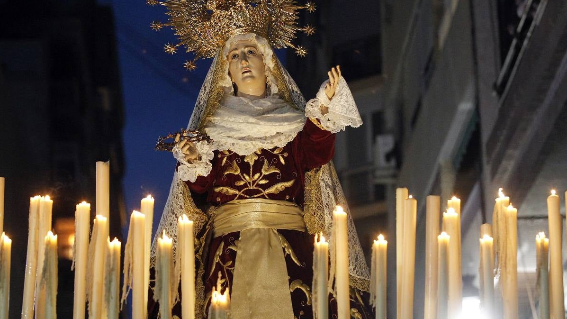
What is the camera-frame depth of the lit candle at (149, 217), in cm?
606.6
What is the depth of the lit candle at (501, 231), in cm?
612.7
